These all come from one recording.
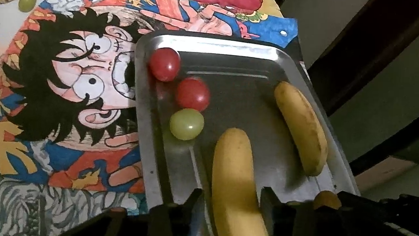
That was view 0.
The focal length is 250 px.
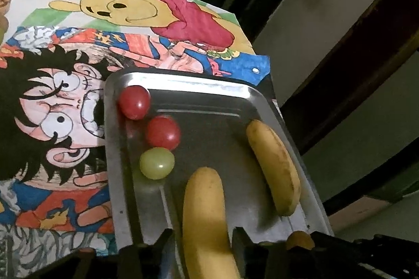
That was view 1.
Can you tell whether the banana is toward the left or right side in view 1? Right
